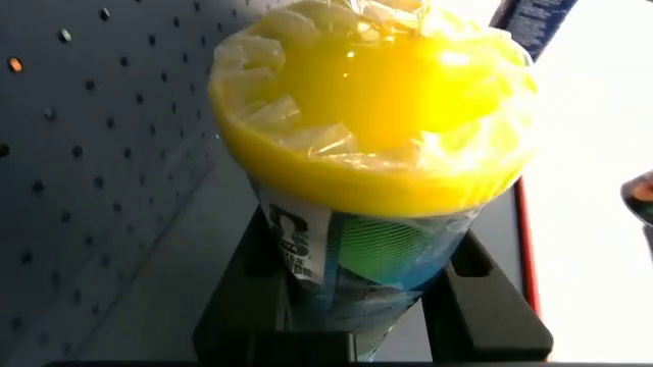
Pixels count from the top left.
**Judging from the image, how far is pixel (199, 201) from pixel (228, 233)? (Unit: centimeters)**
4.7 cm

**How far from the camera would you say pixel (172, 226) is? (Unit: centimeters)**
28.4 cm

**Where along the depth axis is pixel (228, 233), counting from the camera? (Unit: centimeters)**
28.2 cm

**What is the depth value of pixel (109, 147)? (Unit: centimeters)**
21.2 cm

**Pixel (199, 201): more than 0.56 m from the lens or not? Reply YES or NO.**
NO

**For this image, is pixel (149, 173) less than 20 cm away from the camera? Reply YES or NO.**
NO

